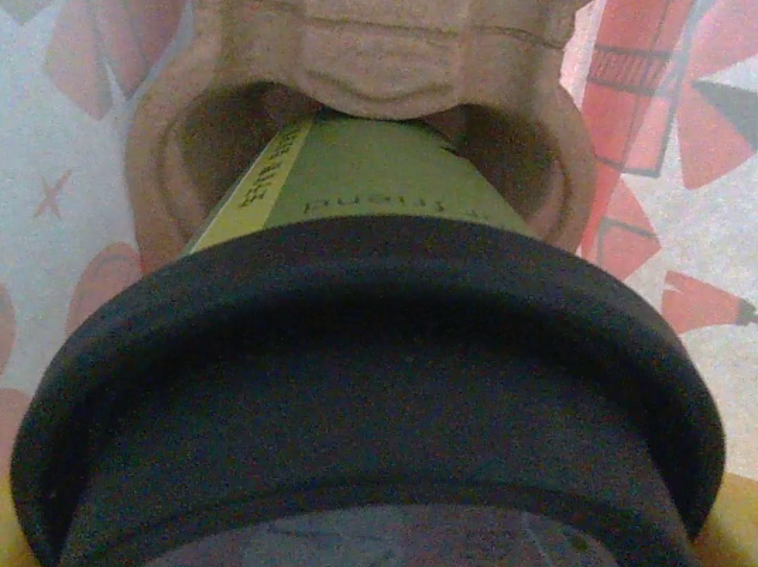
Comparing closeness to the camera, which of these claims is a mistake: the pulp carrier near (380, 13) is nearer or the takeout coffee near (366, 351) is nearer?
The pulp carrier is nearer.
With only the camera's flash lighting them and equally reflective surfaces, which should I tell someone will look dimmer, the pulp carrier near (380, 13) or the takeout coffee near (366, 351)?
The pulp carrier.
